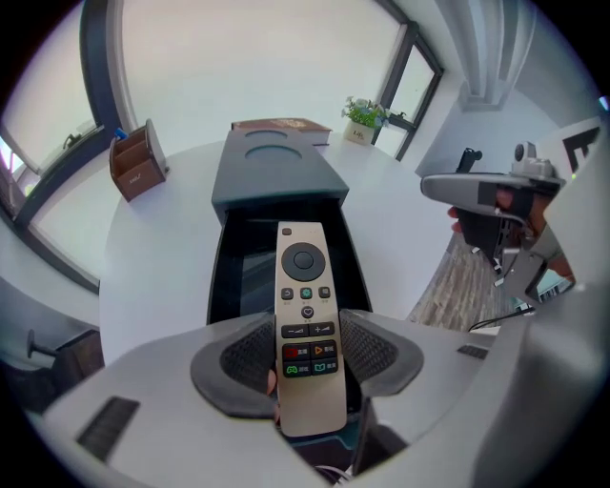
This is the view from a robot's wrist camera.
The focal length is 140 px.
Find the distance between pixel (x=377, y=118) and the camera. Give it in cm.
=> Close to 39.8 centimetres.
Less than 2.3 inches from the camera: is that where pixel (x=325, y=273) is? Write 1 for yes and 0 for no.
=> 0
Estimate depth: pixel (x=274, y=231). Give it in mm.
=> Depth: 165 millimetres.
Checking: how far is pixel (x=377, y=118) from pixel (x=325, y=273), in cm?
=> ~61.5 centimetres
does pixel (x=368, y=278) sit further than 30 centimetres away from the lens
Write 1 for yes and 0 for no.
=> 0
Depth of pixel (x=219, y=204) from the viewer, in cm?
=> 11.9 centimetres, roughly.
